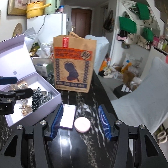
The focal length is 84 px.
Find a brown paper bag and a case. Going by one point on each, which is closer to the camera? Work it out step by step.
Brown paper bag: at (74, 64), depth ≈ 31.2 cm
Case: at (67, 116), depth ≈ 26.6 cm
Depths: 26.6 < 31.2
Closer to the camera: case
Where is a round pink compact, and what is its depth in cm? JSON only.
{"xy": [82, 124], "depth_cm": 24.2}
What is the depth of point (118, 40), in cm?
163.4
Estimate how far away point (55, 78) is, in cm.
35.1
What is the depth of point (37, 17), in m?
0.67
